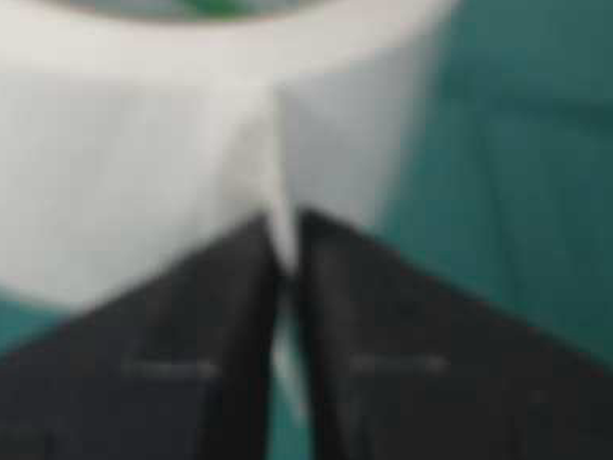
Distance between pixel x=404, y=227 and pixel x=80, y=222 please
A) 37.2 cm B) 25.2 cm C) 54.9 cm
B
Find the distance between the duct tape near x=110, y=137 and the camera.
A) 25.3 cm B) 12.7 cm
B
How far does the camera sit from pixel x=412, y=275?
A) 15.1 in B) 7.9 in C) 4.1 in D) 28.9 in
C
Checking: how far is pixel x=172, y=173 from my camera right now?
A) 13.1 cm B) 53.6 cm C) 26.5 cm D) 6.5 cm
A
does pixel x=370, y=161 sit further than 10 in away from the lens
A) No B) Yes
A
